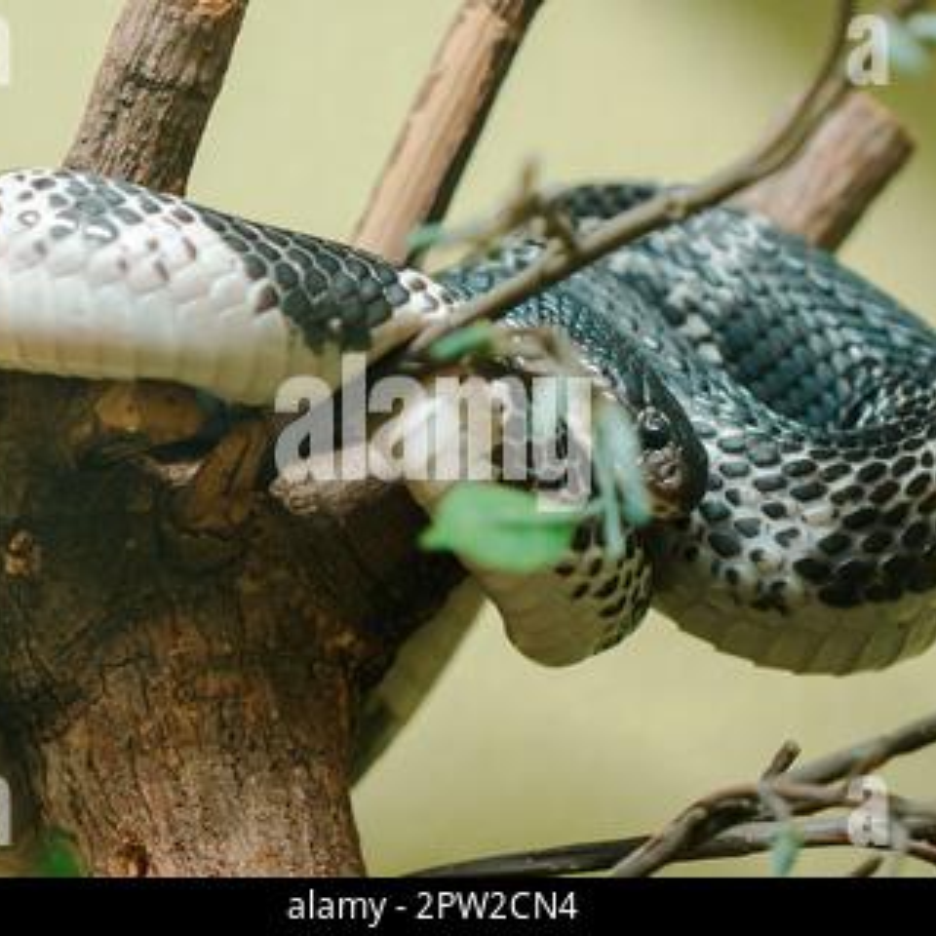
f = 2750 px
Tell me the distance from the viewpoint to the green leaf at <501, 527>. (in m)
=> 0.796m
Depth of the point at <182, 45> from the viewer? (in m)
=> 1.112m
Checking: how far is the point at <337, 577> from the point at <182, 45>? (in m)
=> 0.225m
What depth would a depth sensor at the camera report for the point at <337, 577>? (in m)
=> 1.124m
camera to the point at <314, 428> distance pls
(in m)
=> 1.064m
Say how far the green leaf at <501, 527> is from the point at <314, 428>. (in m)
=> 0.277m
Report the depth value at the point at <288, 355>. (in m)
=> 1.012m
